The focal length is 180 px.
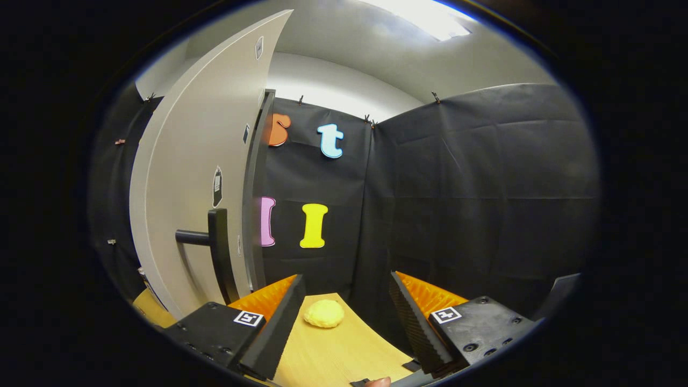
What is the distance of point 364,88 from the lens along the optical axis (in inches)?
48.48

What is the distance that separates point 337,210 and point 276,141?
567mm

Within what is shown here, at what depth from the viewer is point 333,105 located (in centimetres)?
104.3

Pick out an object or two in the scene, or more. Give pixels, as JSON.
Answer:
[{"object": "door", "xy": [198, 177]}, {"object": "counter", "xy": [333, 355]}]

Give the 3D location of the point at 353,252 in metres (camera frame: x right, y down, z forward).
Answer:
(0.054, 0.392, 1.037)

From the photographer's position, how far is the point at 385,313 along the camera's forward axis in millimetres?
740

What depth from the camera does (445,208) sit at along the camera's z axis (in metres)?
0.62

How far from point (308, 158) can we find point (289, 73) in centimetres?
87.4

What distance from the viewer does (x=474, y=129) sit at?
0.51 m

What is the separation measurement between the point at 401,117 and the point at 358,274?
1124 mm

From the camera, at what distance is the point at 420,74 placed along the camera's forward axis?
1184 mm

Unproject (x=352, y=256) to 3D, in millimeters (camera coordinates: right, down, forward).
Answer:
(44, 420, 1032)

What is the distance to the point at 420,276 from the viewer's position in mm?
644

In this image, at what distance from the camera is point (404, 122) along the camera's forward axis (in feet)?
2.81

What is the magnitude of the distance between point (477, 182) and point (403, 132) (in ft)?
1.71

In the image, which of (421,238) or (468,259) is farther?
(421,238)

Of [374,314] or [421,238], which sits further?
[374,314]

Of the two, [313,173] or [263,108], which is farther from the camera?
[313,173]
